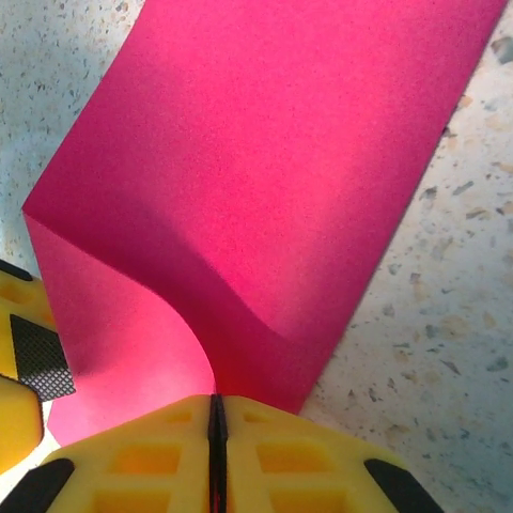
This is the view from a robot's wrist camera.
[INFO] the pink paper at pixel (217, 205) offset above or below gripper aim (wrist camera): up: 38 millimeters
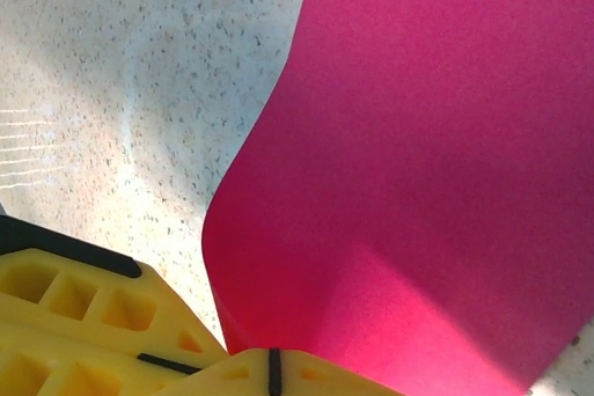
[INFO] the pink paper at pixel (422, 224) offset above or below gripper aim (wrist camera): up: 22 millimeters
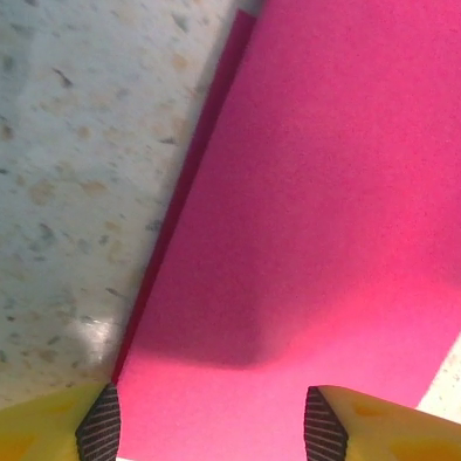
[INFO] the pink paper sheet at pixel (399, 121) offset above or below gripper aim (wrist camera): up: 49 millimeters
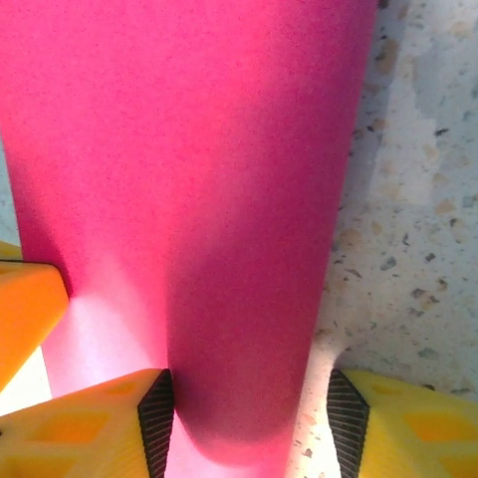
[INFO] the pink paper sheet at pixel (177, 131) offset above or below gripper aim (wrist camera): up: 58 millimeters
